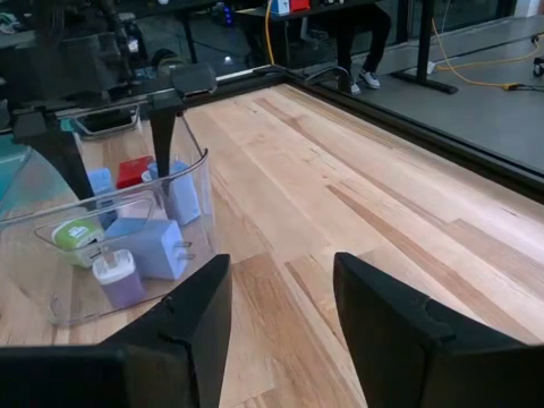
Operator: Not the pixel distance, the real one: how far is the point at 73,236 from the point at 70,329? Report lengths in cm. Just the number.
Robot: 8.6
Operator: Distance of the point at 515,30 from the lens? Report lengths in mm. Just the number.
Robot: 3985
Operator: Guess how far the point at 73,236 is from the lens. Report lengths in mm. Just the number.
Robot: 245
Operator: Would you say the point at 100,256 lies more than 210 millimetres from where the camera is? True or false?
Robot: True
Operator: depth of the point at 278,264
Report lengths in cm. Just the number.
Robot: 31.4
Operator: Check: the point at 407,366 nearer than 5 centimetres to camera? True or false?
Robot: False
